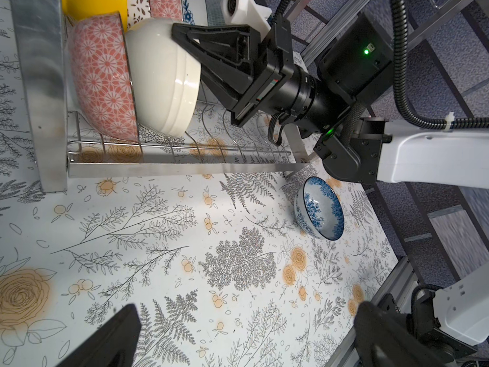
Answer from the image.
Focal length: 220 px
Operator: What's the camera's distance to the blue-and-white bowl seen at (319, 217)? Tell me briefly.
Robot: About 46.4 cm from the camera.
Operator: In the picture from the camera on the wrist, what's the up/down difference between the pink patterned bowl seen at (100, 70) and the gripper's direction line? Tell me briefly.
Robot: The pink patterned bowl seen at (100, 70) is 8.6 cm up.
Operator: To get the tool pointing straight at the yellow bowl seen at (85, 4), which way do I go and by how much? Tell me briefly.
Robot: 16.4 cm to the left and 14.2 cm up.
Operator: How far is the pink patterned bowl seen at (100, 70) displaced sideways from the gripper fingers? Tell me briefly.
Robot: Just about 11.7 cm to the left.
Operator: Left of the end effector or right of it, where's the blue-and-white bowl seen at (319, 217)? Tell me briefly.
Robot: Right, no doubt.
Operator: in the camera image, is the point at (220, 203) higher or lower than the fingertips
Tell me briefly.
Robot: In the camera image, the point at (220, 203) appears higher than the fingertips.
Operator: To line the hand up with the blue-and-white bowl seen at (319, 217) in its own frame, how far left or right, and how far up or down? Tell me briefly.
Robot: You'd move 15.6 cm to the right and 17.5 cm down.
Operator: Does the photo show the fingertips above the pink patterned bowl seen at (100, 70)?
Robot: No.
